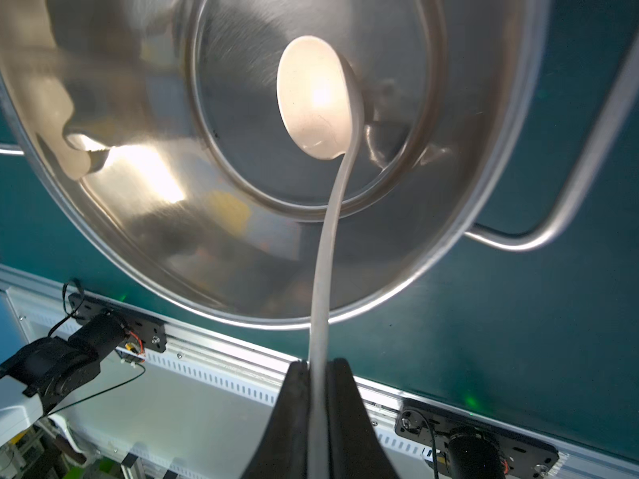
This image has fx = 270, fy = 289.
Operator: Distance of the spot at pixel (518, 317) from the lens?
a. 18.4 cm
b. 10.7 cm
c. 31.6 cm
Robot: c
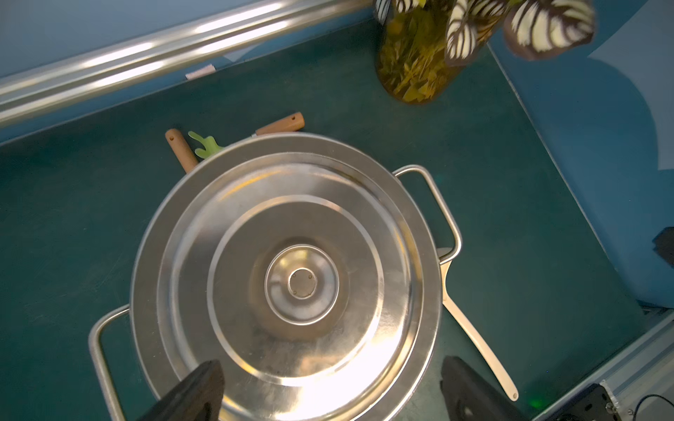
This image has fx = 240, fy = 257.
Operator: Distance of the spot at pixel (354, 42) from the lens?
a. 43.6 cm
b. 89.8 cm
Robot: a
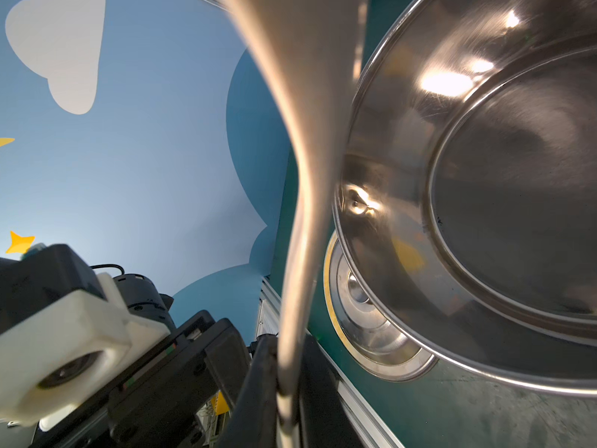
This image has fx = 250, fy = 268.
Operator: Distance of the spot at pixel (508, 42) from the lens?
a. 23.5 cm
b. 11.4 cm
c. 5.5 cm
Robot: a
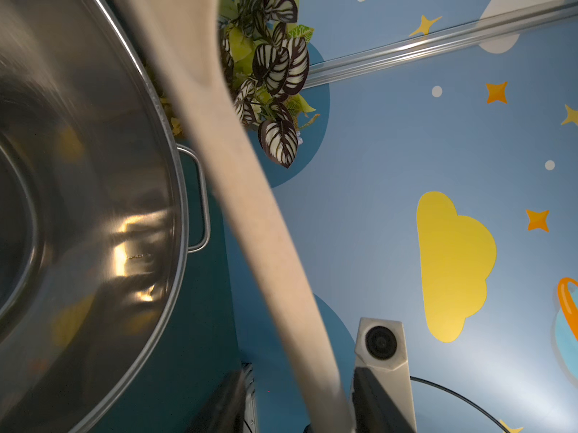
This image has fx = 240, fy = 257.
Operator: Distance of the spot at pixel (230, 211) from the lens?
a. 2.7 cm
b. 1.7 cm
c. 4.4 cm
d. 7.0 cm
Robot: d
